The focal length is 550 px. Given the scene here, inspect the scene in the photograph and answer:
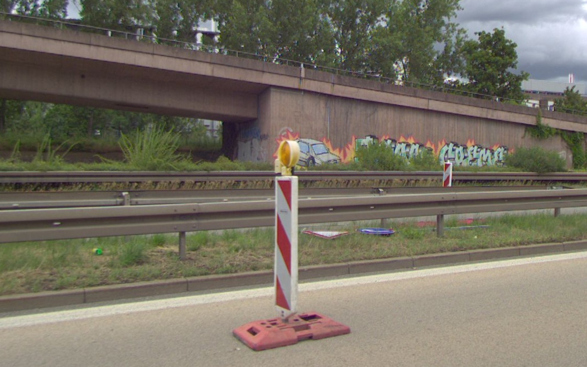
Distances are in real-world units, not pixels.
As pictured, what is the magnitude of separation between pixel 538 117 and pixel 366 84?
15018mm

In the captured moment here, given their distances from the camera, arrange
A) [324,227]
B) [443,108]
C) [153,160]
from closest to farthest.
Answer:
[324,227] < [153,160] < [443,108]

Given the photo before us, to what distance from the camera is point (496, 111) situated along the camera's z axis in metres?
37.7

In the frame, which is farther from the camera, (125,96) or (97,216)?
(125,96)

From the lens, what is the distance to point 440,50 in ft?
183

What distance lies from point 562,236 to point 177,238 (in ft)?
19.6

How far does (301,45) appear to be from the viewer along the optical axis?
46.7m

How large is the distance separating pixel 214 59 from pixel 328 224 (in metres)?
22.4

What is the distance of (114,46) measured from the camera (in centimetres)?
2742

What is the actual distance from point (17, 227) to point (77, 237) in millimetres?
1557

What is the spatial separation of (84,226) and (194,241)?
60.5 inches

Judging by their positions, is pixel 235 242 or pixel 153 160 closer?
pixel 235 242

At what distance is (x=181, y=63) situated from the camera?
28.7 meters

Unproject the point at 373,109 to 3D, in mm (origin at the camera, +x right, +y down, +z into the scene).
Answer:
(5032, -4450, 34081)

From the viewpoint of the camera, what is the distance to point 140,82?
3034 cm

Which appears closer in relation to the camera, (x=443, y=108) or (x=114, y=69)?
(x=114, y=69)

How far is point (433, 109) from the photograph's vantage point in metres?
35.9

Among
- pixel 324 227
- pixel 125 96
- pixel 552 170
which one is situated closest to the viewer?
pixel 324 227

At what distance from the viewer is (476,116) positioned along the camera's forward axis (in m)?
37.6

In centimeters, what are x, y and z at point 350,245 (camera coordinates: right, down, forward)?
(77, 79, 735)

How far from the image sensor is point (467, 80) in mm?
50639

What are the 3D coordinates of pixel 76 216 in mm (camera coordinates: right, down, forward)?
(-2268, 328, 5869)

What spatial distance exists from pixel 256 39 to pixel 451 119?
837 inches
